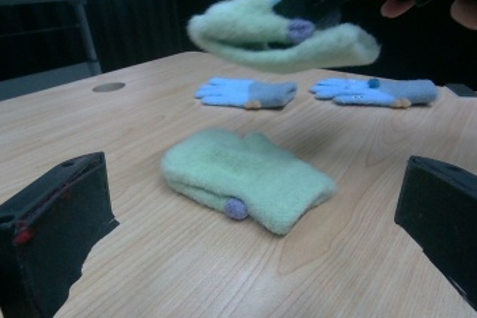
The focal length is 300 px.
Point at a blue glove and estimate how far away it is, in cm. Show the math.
Pixel: (248, 94)
Edges: (199, 91), (294, 96)
Apparent span = √((294 − 199)² + (96 − 91)²) = 95 px
Physical span ≈ 12.6 cm
Distance = focal length × physical span / apparent span = 300 × 12.6 / 95 = 39.8 cm
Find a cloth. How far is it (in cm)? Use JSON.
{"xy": [228, 170], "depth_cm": 20.5}
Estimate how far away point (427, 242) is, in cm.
8.1
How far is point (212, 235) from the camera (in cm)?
18.0
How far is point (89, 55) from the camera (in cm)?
157.6
